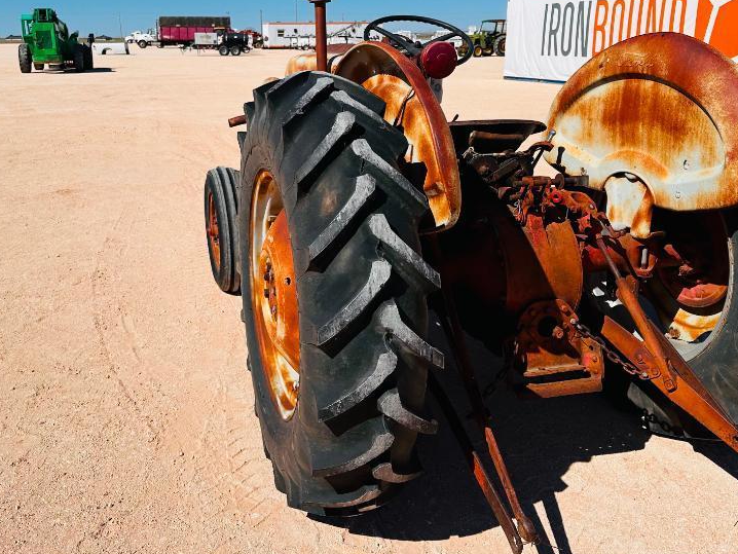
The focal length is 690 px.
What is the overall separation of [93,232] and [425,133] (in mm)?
3880

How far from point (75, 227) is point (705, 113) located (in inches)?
190

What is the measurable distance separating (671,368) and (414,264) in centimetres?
109

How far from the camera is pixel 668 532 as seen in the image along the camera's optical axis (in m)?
2.49

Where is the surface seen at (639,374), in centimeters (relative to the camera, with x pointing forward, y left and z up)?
(248, -92, -33)

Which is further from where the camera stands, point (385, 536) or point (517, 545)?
point (385, 536)

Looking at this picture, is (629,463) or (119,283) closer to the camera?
(629,463)

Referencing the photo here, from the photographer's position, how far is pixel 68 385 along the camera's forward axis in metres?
3.28

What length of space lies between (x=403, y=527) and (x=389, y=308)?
1003mm

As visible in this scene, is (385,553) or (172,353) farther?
(172,353)

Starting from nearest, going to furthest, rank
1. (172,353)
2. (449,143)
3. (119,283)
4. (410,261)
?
(410,261) < (449,143) < (172,353) < (119,283)

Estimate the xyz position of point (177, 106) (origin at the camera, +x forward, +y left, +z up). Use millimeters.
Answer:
(13716, 3899, 3471)

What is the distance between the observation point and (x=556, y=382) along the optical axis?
8.44ft

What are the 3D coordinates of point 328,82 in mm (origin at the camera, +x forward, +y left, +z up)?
(2096, 125, 596)

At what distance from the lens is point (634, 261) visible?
2.84m

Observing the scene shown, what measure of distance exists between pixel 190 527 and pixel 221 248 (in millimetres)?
2047

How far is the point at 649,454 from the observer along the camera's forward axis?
9.52 ft

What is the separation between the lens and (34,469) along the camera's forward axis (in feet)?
8.77

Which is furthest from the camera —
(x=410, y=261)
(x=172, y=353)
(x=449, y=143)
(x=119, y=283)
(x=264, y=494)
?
(x=119, y=283)

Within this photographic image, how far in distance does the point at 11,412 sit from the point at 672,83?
3.03 meters

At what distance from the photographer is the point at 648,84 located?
270cm

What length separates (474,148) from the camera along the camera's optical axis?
2934 mm

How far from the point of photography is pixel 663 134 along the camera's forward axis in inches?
106
